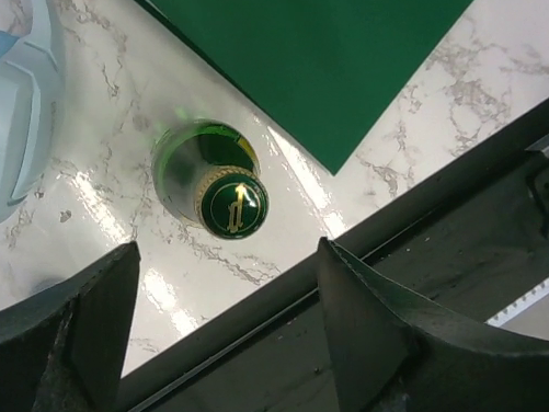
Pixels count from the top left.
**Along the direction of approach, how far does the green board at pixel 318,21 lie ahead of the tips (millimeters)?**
approx. 213 mm

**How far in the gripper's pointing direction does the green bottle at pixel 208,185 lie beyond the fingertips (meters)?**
approx. 0.024 m

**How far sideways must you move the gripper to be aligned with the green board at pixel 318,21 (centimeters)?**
right by 6.5 cm

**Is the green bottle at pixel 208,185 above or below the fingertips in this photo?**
above

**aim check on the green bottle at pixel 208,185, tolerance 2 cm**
yes

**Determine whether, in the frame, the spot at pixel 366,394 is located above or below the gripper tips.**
below

